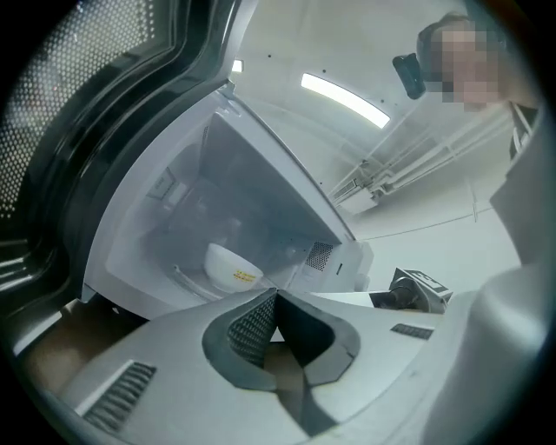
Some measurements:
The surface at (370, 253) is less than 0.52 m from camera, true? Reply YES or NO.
YES.
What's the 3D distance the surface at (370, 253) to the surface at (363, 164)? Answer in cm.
That's roughly 241.5 cm.
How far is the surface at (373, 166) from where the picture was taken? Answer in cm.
Roughly 228.5 cm from the viewpoint.
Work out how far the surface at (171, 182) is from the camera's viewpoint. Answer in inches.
Roughly 8.3 in from the viewpoint.
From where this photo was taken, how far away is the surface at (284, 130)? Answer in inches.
About 106.0 in from the camera.
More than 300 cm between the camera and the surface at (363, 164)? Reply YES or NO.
NO.
